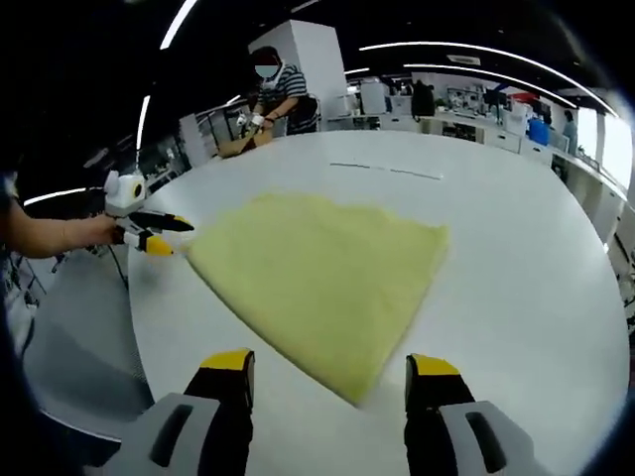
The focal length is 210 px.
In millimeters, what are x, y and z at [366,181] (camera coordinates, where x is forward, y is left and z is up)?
(403, -82, 152)

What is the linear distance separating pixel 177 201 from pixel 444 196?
2.861 feet

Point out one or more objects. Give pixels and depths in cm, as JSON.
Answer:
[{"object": "striped shirt", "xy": [284, 85], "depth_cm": 109.2}]

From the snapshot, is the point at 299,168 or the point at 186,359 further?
the point at 299,168

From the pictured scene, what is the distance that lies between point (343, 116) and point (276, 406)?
2871mm

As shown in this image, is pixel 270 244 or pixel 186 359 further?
pixel 270 244

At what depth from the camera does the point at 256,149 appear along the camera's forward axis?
3.576 feet

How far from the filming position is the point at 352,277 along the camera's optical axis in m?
0.22

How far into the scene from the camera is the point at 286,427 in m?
0.11

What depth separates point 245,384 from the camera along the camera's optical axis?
7.3 cm

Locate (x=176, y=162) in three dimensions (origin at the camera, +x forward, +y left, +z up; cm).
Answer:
(415.1, 402.4, 254.1)

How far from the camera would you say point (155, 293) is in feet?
0.84

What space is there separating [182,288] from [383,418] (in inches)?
11.59

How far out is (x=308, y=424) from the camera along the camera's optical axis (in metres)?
0.11

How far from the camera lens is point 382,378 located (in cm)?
13.3

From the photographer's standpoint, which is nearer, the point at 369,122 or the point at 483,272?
the point at 483,272

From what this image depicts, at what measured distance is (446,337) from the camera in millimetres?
144

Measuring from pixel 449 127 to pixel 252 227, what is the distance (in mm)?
4869
